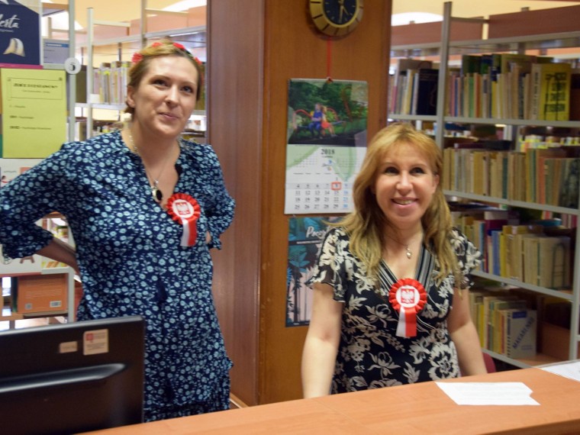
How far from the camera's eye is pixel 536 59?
472 cm

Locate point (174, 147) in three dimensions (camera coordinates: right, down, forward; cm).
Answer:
(-35, -21, 221)

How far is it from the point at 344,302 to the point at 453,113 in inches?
136

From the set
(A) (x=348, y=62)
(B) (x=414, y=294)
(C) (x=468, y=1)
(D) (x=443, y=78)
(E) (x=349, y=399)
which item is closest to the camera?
(E) (x=349, y=399)

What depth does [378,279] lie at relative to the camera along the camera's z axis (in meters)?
2.18

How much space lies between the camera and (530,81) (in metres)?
4.55

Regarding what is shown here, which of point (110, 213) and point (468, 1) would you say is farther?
point (468, 1)

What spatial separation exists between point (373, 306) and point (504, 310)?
2.86 metres

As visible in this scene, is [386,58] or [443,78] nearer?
[386,58]

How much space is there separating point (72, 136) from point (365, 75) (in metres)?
1.49

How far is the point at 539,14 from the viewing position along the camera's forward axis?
15.3 ft

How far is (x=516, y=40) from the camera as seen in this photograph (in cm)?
468

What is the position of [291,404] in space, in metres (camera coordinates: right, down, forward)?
(0.00, 0.45, 1.74)

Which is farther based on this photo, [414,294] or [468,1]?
[468,1]

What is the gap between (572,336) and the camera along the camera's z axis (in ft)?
13.9

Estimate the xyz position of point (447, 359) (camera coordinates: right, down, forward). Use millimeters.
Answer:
(479, 432, 2213)

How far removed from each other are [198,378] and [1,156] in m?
1.67

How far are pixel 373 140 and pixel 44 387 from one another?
4.37ft

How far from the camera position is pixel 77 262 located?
2.11 meters

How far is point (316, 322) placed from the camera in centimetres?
220

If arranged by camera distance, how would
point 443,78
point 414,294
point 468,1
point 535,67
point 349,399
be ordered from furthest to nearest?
point 468,1, point 443,78, point 535,67, point 414,294, point 349,399

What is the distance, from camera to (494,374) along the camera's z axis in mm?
2074

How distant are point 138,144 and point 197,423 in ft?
2.96
